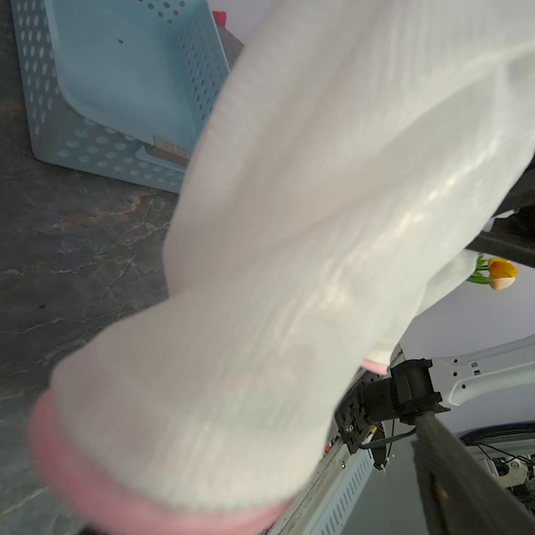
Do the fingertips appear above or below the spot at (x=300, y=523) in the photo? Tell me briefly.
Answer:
The fingertips appear above the spot at (x=300, y=523) in the photo.
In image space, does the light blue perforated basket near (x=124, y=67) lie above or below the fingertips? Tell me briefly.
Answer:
The light blue perforated basket near (x=124, y=67) appears above the fingertips in the picture.
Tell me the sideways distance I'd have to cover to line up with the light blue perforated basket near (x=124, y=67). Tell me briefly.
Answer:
Approximately 22.3 cm left.
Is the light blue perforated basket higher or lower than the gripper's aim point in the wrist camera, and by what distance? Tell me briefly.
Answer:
Target offset 12.2 cm up.
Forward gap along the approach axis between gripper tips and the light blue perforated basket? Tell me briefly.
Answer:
36.4 cm more.
